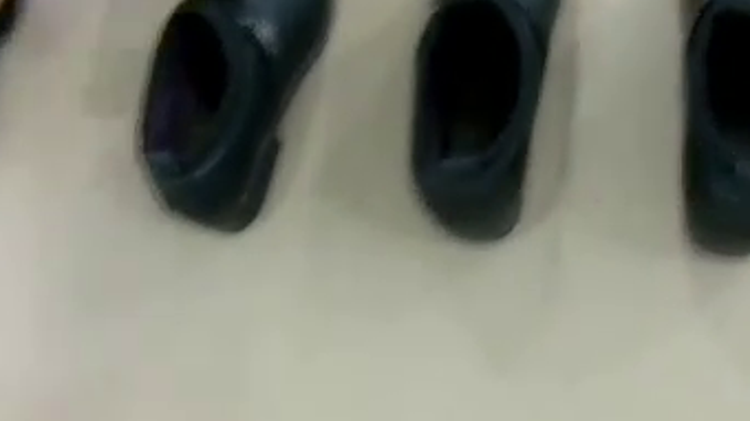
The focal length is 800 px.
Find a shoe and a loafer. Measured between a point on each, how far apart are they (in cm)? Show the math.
Shoe: at (484, 47), depth ~ 48.2 cm
Loafer: at (748, 65), depth ~ 44.7 cm
Offset in the image plane ~ 15.8 cm
Depth offset = 48.2 - 44.7 = 3.5 cm
Total distance = sqrt(offset in the image plane**2 + depth offset**2) = sqrt(15.8**2 + 3.5**2) = 16.2 cm
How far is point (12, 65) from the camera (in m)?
0.62
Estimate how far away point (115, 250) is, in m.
0.55
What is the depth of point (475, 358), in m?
0.48
